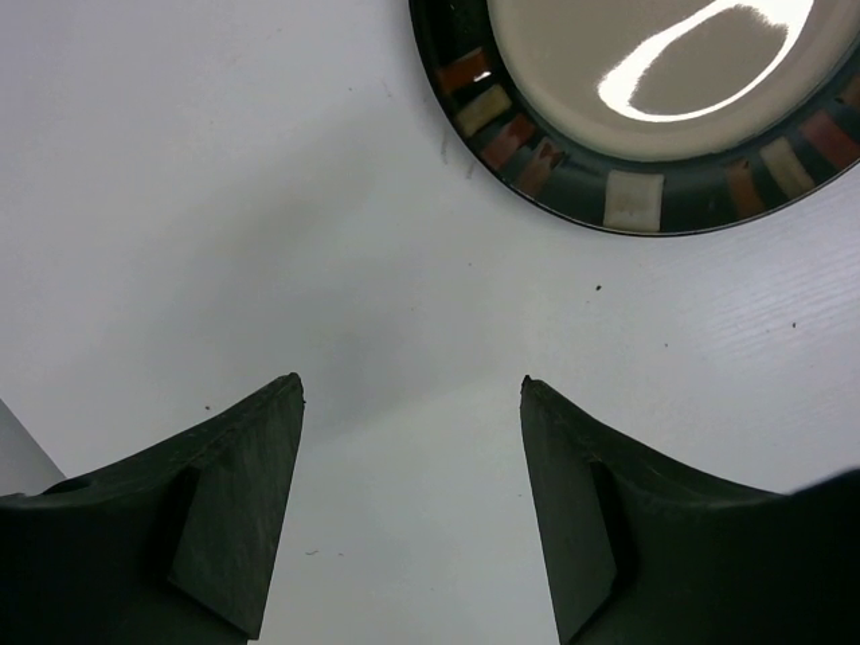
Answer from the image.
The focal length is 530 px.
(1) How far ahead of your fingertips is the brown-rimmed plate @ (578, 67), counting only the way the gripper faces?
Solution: 6.1 inches
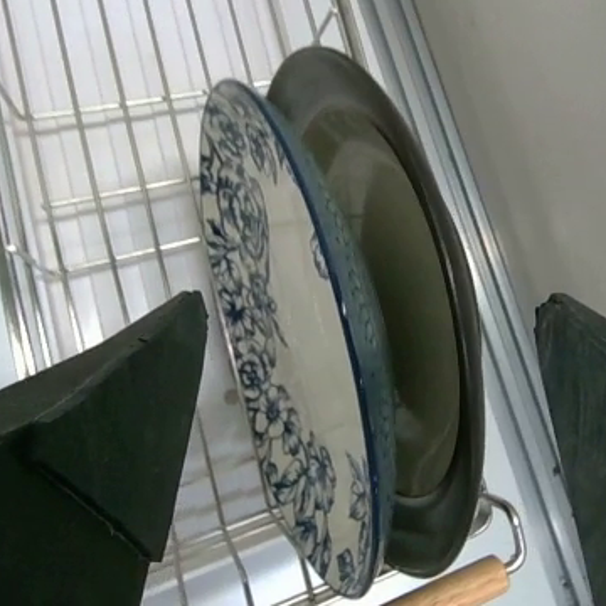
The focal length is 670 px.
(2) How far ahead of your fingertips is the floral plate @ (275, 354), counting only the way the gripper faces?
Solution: 3.4 inches
